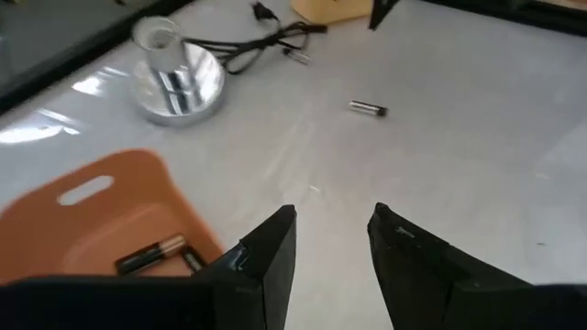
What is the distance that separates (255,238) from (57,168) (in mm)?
289

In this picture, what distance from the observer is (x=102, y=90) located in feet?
1.137

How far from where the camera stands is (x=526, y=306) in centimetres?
3.7

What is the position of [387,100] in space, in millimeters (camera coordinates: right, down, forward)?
(112, -83, 362)

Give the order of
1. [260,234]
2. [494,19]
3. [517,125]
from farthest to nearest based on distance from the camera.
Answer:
[494,19] → [517,125] → [260,234]

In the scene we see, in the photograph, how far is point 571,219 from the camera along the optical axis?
0.268 m

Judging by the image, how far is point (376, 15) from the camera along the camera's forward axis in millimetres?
367

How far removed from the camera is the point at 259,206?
26.0 centimetres

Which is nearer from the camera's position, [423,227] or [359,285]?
[359,285]

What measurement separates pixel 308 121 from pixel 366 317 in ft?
0.665

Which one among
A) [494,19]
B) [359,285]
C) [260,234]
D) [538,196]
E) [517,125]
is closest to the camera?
[260,234]

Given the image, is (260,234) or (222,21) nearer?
(260,234)

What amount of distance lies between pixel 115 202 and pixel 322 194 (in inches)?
6.69

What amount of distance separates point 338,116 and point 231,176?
0.141 metres

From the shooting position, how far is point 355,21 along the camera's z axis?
0.487 meters

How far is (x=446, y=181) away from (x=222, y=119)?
0.784 ft

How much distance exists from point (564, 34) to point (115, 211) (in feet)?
2.348

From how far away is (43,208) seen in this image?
0.197m

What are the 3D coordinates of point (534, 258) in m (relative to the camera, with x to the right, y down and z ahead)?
(0.197, 0.075, 0.242)

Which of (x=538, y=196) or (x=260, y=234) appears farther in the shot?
(x=538, y=196)

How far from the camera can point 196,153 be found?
294 millimetres

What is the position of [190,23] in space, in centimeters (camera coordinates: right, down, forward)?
(-16.3, -22.5, 45.7)

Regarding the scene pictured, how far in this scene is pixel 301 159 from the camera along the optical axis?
29.5cm
